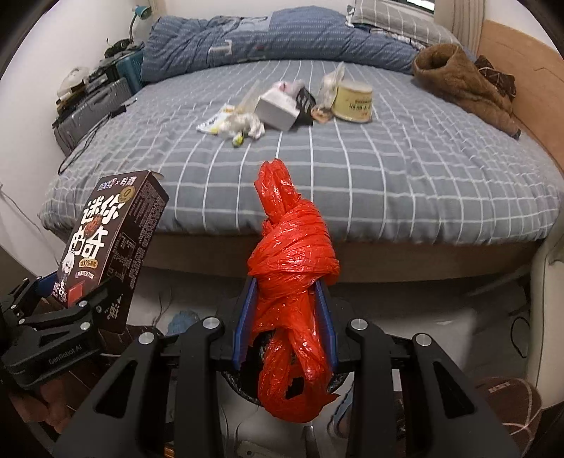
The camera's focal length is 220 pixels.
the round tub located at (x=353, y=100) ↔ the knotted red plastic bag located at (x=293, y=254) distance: 34.6 cm
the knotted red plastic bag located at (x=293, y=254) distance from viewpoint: 11.5 cm
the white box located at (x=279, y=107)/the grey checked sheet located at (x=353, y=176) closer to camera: the grey checked sheet
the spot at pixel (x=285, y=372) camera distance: 9.6 cm
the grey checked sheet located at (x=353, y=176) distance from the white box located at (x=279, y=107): 16.9 cm
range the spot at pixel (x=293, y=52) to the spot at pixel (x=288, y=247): 103.8 cm
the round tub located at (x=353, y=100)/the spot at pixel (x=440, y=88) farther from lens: the spot at pixel (x=440, y=88)
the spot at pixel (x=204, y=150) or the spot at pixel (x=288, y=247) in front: the spot at pixel (x=288, y=247)
